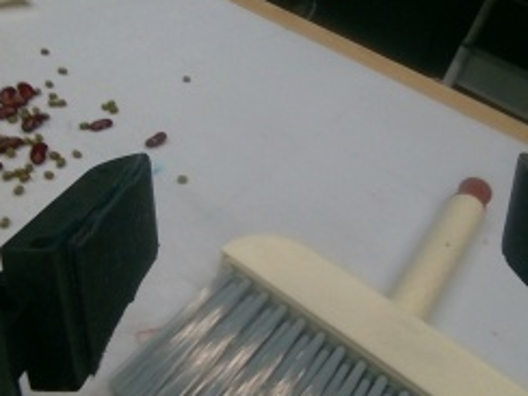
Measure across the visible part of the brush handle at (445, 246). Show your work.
True span ≈ 2.2 cm
Opposite edges: (426, 236), (460, 255)
Apparent span = √((460 − 426)² + (255 − 236)²) = 39 px
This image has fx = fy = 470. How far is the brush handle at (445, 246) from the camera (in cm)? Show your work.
Depth = focal length × true span ÷ apparent span = 470 × 2.2 ÷ 39 = 26.5 cm
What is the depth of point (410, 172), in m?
0.34
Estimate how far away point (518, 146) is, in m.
0.42
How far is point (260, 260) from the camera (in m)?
0.22
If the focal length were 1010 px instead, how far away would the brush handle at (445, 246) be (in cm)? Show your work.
Depth = focal length × true span ÷ apparent span = 1010 × 2.2 ÷ 39 = 57.0 cm
